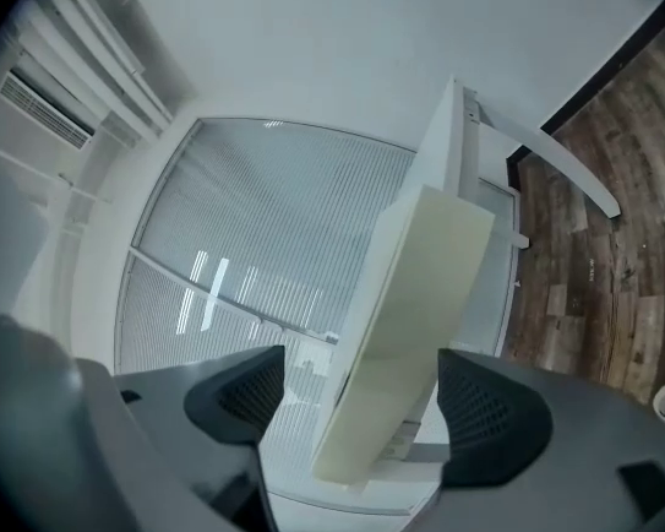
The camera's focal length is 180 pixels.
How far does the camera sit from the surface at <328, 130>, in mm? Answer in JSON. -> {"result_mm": 942}
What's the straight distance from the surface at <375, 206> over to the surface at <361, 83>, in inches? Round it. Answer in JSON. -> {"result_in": 24}
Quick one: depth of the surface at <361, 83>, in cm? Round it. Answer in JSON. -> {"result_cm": 64}
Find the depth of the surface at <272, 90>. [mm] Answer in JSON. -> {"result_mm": 790}
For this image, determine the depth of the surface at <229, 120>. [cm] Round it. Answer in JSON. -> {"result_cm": 105}
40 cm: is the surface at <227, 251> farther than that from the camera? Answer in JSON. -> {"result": true}
